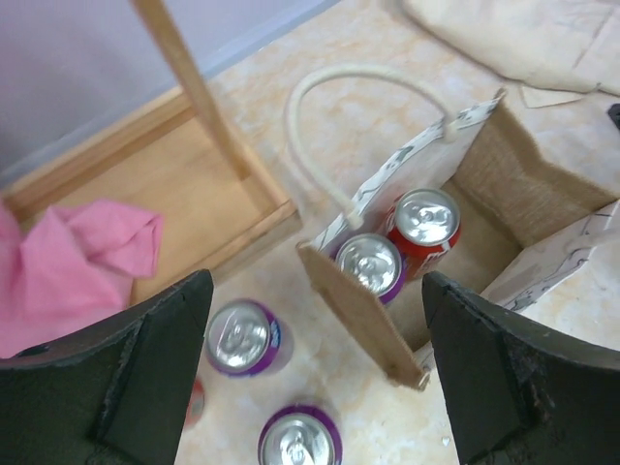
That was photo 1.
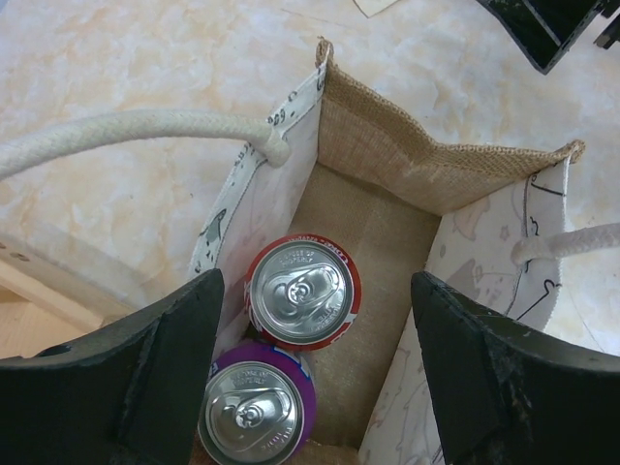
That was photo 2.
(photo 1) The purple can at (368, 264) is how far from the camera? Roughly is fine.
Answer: 31 cm.
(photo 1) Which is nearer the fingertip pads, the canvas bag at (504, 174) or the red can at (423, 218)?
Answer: The red can.
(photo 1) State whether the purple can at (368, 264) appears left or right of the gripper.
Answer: Right.
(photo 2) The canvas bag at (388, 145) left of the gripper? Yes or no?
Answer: No.
